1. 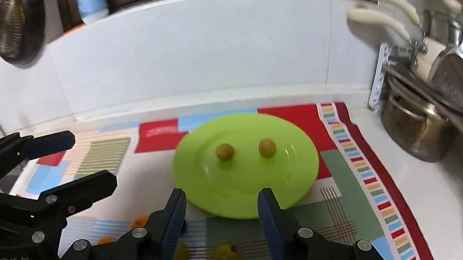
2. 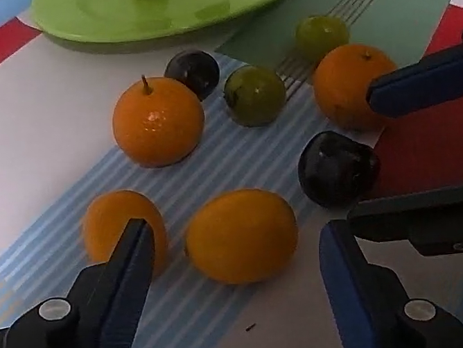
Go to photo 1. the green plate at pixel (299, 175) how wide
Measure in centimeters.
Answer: roughly 21.3 cm
